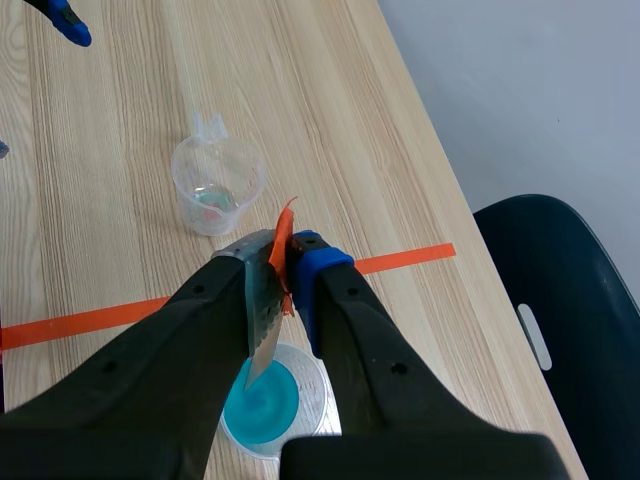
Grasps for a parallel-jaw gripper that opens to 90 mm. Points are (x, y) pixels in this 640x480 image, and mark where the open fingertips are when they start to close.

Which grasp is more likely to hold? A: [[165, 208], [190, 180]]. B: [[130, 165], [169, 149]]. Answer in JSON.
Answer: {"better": "A", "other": "misses"}

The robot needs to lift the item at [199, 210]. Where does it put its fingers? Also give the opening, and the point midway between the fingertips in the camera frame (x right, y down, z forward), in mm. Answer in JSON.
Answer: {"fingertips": [[157, 185], [188, 175]], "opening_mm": 34, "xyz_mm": [-164, -61, 418]}

